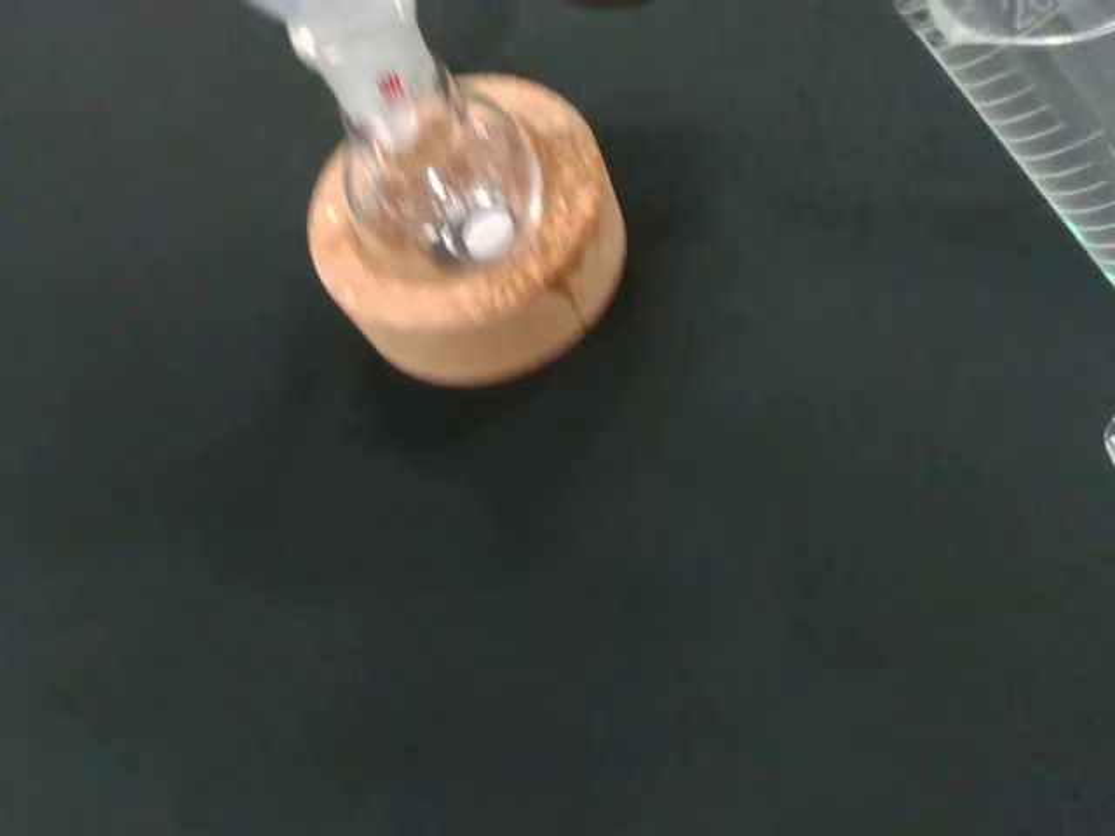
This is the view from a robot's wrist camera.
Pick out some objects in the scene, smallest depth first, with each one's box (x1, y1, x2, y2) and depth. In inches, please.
clear glass flask: [251, 0, 544, 268]; 10.2 in
cork ring stand: [308, 75, 625, 388]; 10.3 in

